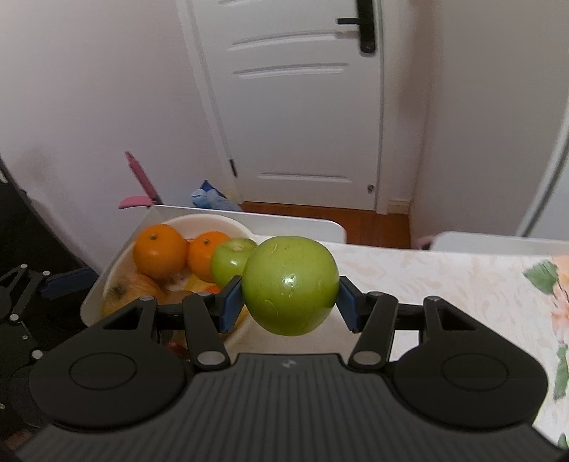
- Compared to 3 centimetres, is the green apple wider?
- Yes
- Distance between the green apple near (290, 284) and the bench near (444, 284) please
- 22.4 centimetres
